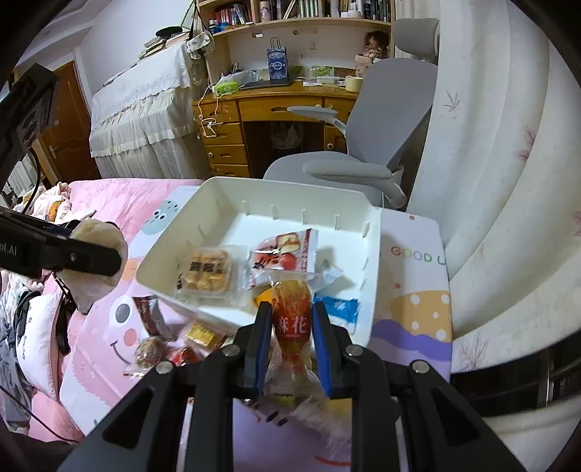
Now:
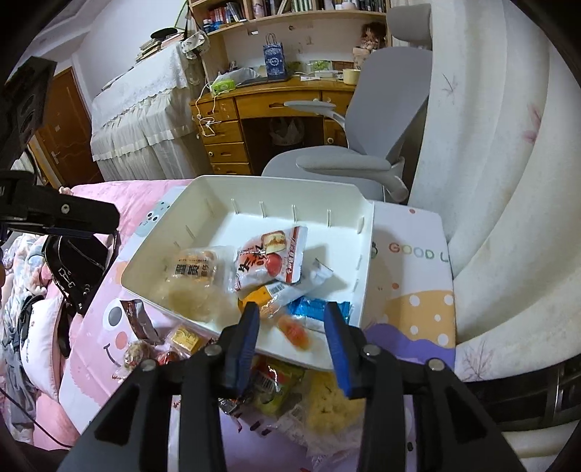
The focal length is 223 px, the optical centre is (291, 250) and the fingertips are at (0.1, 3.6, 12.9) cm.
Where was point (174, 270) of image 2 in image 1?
[188, 267]
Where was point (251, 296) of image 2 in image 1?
[265, 294]
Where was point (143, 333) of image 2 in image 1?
[156, 329]
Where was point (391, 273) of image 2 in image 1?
[393, 274]
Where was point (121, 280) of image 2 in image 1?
[136, 277]
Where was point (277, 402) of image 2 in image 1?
[294, 393]
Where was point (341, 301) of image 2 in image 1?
[350, 298]
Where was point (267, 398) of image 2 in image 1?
[284, 390]
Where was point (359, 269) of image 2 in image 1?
[366, 270]
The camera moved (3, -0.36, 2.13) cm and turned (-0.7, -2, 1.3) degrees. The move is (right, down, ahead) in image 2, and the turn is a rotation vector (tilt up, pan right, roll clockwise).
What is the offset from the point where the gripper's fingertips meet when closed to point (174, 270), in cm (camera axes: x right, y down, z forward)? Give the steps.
In image 1: (188, 267)
Lens distortion: too large to triangulate
Depth by eye ≈ 30.0 cm
Right of the camera ≈ -17.6 cm
Down from the camera ≈ 3.0 cm
From the fingertips = (right, down, depth) - fingertips = (-17.6, 3.0, 30.0) - (0.1, 3.6, 12.9) = (-17.7, -0.6, 17.1) cm
Is that point where the fingertips would close? no
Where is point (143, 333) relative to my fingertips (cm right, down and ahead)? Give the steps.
In image 1: (156, 329)
Lens distortion: too large to triangulate
Depth by eye ≈ 25.9 cm
Right of the camera ≈ -21.8 cm
Down from the camera ≈ 12.2 cm
From the fingertips = (right, down, depth) - fingertips = (-21.8, 12.2, 25.9) - (0.1, 3.6, 12.9) = (-21.9, 8.6, 13.0) cm
Is that point where the fingertips would close? no
